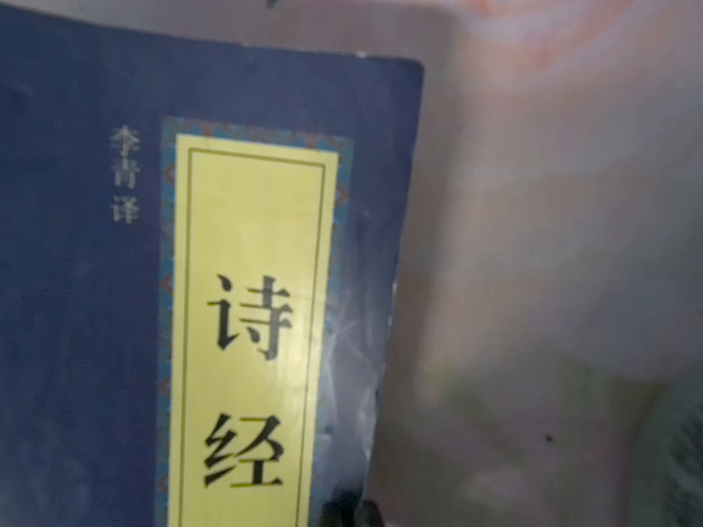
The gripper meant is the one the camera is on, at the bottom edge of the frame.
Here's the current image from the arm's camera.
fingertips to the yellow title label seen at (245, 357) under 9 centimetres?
yes

